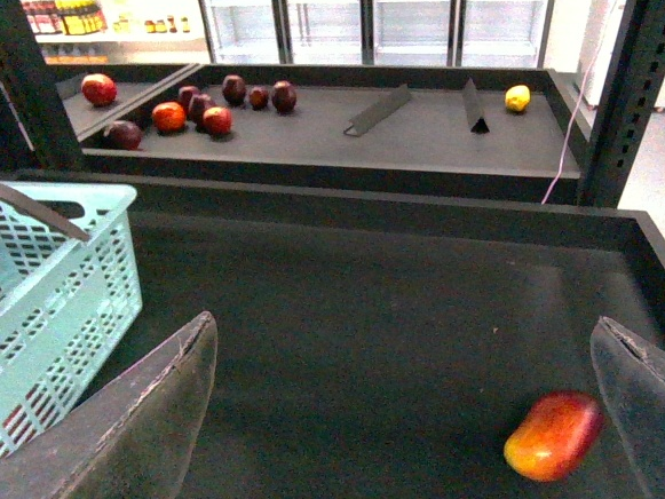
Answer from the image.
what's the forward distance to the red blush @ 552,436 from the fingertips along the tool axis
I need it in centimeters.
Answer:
around 20.9 centimeters
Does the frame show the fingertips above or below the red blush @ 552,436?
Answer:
above
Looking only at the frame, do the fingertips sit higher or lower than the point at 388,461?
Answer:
higher
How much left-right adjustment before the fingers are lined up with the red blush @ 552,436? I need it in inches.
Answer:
right 6.9 inches
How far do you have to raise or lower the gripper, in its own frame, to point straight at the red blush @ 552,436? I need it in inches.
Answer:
down 13.0 inches
